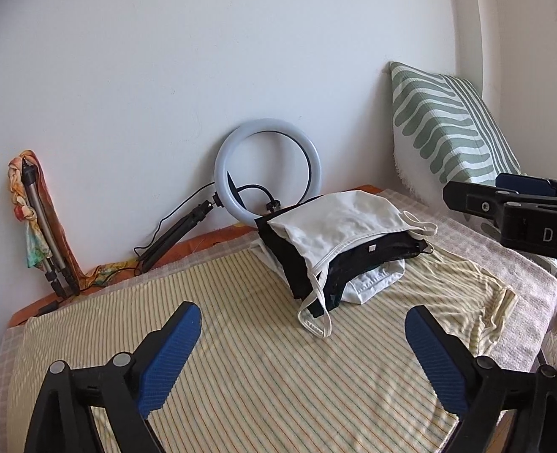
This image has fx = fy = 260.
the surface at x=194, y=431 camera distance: 21.6 cm
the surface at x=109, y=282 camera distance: 48.4 cm
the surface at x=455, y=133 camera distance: 59.4 cm
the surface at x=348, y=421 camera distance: 21.6 cm
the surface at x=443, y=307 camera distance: 32.0 cm
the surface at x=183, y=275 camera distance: 47.7 cm
